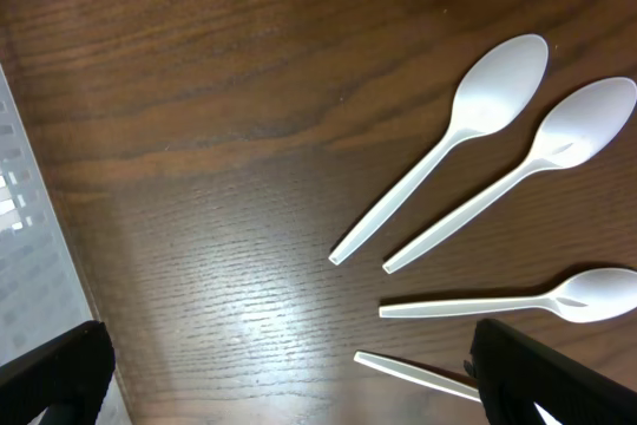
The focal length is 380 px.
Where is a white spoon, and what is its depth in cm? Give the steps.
Position in the image: (498, 84)
Edges: (329, 257), (544, 41)
Size in pixels = sqrt((544 - 329)^2 + (257 - 41)^2) = 305 px
Physical size ≈ 16.7 cm
Distance = focal length * physical size / size in pixels = 380 * 16.7 / 305 = 20.8 cm
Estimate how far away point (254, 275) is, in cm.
25.2
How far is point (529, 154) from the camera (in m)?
0.216
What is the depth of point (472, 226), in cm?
23.2
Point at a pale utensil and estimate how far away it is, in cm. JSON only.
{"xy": [603, 293], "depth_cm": 23.5}
